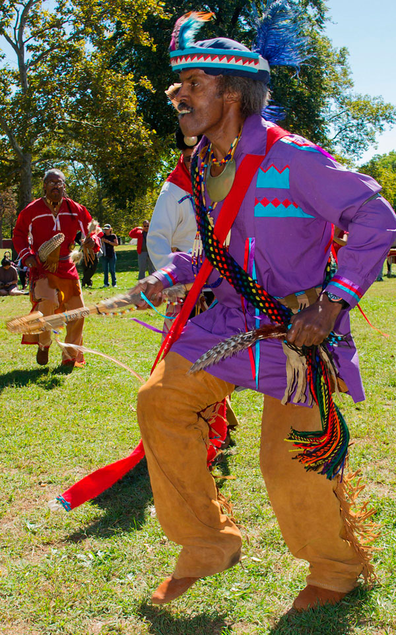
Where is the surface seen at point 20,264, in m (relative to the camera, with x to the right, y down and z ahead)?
(-2.10, -0.63, 7.04)

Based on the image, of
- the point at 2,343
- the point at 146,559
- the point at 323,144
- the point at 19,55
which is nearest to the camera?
the point at 146,559

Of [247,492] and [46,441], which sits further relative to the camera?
[46,441]

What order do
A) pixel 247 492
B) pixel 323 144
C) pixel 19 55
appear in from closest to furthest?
pixel 247 492, pixel 19 55, pixel 323 144

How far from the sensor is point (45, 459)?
14.0 feet

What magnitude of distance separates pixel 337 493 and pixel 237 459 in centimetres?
166

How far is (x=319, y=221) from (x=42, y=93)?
2186cm

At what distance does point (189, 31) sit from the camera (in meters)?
2.59

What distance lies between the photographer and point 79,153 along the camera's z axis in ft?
81.0

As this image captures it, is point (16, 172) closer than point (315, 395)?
No

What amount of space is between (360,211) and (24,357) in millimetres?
6448

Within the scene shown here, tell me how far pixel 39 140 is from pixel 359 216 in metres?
26.9

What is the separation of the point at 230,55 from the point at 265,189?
0.60 meters

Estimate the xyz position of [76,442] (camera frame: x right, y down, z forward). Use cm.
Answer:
(-93, 96, 456)

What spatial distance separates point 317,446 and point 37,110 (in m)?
22.2

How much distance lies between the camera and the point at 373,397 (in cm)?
546

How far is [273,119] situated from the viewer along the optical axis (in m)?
2.69

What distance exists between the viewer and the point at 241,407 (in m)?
5.29

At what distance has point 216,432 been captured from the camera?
3062 millimetres

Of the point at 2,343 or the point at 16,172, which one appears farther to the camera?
the point at 16,172

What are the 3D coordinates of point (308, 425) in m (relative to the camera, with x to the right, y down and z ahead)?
(0.46, 0.45, 2.46)

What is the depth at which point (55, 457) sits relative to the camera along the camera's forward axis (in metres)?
4.29

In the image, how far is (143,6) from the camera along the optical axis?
2198cm
